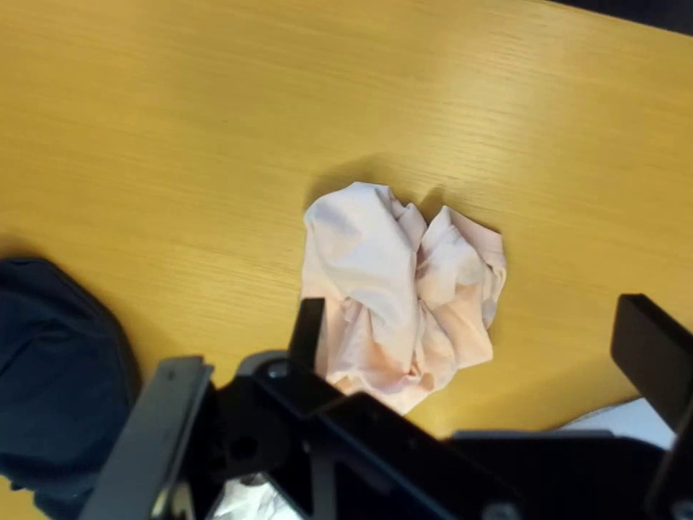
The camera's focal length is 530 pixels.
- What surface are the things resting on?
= A yellowish wooden tabletop
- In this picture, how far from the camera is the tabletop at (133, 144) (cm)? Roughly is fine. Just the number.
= 45
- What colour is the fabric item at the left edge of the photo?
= It is a dark navy blue, close to black.
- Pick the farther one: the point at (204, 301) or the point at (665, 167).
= point at (204, 301)
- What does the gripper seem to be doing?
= It seems to be reaching to pick up or handle a crumpled piece of cloth.
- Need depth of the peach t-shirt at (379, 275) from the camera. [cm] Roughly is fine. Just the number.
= 41
